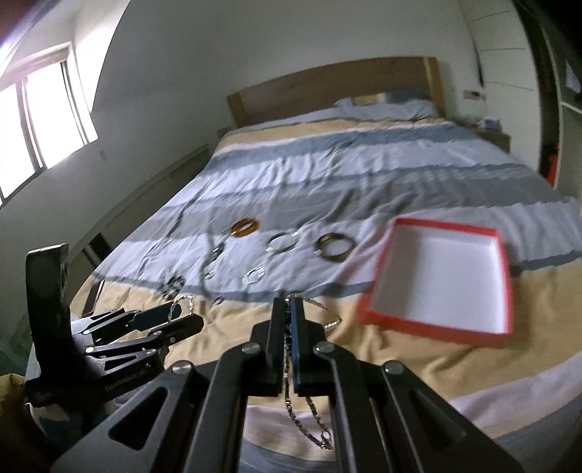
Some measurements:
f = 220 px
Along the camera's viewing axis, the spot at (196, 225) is 26.5 inches out.
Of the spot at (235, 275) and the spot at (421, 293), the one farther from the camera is the spot at (235, 275).
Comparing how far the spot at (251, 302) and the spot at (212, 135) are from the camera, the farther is the spot at (212, 135).
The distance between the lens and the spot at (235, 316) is 13.7 inches.
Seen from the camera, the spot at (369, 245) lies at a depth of 15.2 inches.
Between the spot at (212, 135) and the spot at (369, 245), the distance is 85.2 inches.
